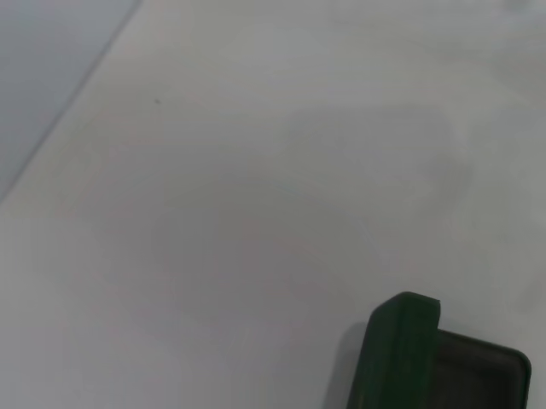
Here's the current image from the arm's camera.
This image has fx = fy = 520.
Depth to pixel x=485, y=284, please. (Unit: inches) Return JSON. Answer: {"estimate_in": 13.7}
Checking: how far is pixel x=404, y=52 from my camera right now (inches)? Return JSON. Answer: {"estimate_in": 15.3}
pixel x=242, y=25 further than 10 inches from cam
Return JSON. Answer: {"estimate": true}
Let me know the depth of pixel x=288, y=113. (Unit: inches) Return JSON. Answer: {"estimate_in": 15.3}
